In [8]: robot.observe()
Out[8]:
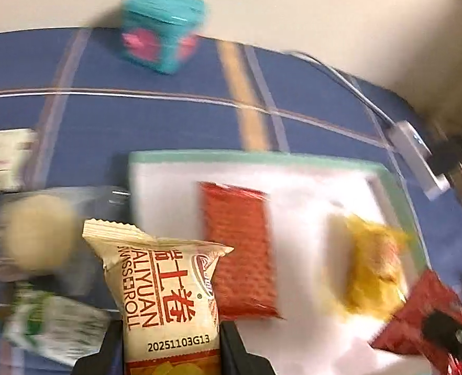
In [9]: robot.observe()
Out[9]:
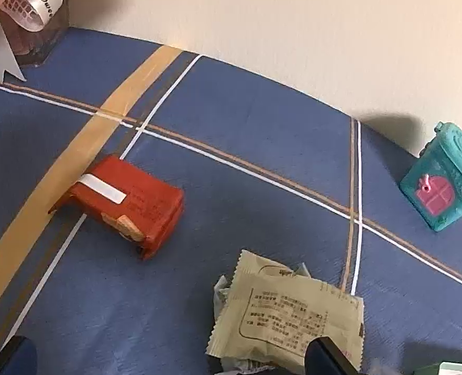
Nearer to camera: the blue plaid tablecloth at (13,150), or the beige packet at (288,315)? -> For the blue plaid tablecloth at (13,150) versus the beige packet at (288,315), closer to the camera is the beige packet.
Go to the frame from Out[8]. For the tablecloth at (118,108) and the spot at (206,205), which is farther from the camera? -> Given the tablecloth at (118,108) and the spot at (206,205), the farther one from the lens is the tablecloth at (118,108).
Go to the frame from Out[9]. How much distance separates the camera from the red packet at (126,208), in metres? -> The red packet at (126,208) sits 0.187 metres from the camera.
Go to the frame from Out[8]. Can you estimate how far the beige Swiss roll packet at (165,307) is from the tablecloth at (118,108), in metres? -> The actual distance between the tablecloth at (118,108) and the beige Swiss roll packet at (165,307) is close to 0.259 metres.
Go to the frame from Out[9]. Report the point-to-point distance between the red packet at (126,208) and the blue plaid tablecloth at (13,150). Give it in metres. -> The red packet at (126,208) and the blue plaid tablecloth at (13,150) are 0.122 metres apart.
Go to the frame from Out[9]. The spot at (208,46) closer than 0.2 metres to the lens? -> nope
